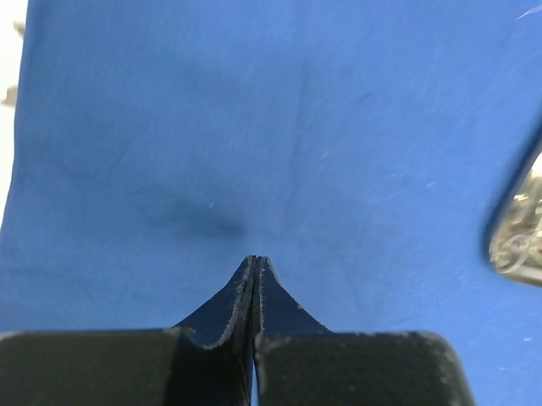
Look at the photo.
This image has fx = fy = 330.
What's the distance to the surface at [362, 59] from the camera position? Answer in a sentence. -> By my estimate, the surface at [362, 59] is 15.6 centimetres from the camera.
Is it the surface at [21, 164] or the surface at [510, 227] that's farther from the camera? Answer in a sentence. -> Between the surface at [21, 164] and the surface at [510, 227], the greater distance from the camera belongs to the surface at [510, 227].
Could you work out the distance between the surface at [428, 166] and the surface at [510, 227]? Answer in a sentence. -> The surface at [510, 227] lies at a distance from the surface at [428, 166] of about 7.5 centimetres.
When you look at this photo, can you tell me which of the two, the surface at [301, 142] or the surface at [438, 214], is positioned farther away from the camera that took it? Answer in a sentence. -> Of the pair the surface at [301, 142] and the surface at [438, 214], the one farther out is the surface at [438, 214].
